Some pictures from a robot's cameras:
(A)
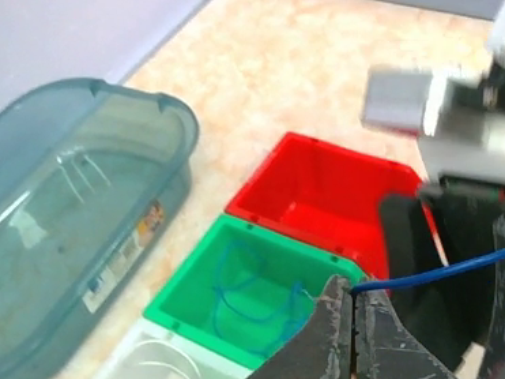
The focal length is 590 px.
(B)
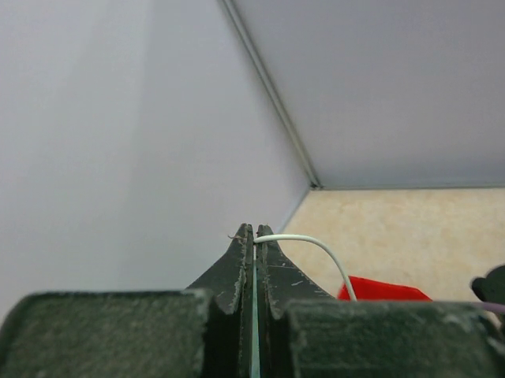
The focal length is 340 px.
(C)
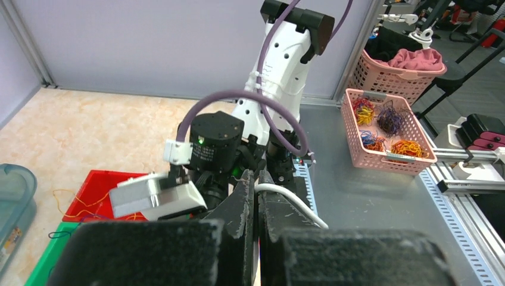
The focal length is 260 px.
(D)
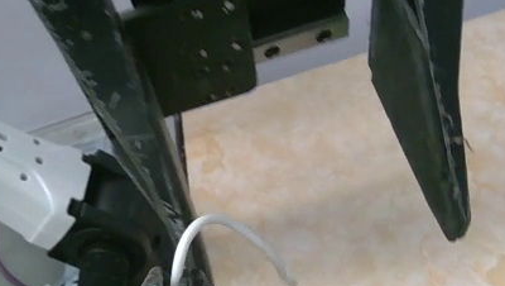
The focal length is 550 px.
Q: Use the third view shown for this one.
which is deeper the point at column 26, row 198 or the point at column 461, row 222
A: Looks like the point at column 461, row 222.
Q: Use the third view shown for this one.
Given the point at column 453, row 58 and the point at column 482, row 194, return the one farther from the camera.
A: It's the point at column 453, row 58.
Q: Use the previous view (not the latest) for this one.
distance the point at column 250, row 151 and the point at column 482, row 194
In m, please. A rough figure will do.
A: That's roughly 0.76 meters.
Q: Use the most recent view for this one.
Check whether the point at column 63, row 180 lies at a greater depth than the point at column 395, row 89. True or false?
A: True.
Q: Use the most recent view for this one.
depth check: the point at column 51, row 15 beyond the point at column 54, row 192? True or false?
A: False.
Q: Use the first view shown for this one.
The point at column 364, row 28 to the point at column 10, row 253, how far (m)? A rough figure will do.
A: Approximately 0.55 meters.
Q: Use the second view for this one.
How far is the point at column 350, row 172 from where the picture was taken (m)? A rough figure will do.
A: 1.10 meters from the camera.
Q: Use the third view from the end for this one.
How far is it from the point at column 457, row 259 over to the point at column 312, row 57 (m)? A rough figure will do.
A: Around 0.61 meters.
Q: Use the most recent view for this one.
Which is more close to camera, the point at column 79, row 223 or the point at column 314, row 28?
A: Going with the point at column 314, row 28.
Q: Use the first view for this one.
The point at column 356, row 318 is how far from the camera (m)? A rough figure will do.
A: The camera is 0.11 meters from the point at column 356, row 318.
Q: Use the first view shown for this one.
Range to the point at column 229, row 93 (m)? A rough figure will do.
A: The camera is 0.81 meters from the point at column 229, row 93.
